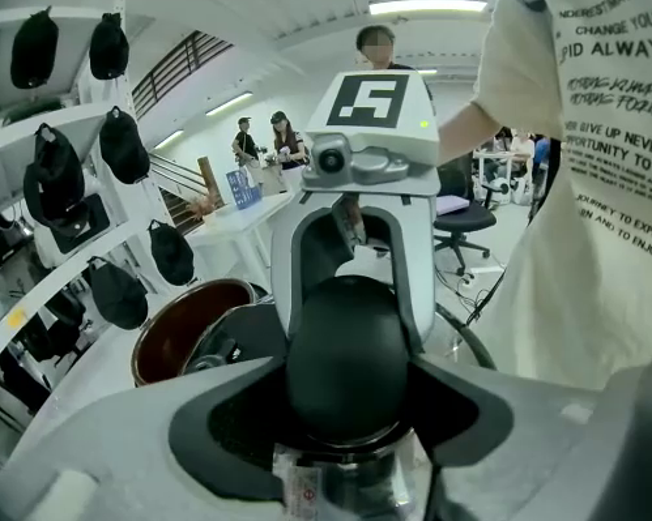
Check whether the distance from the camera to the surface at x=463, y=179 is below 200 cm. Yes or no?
Yes

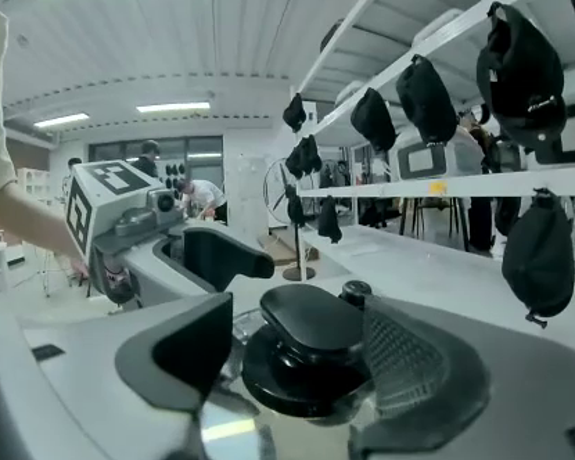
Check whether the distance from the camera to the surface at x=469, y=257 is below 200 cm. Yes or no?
Yes

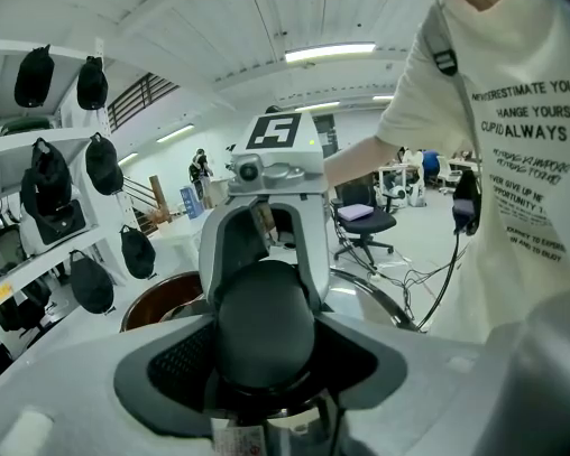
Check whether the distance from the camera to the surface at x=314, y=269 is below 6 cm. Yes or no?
No

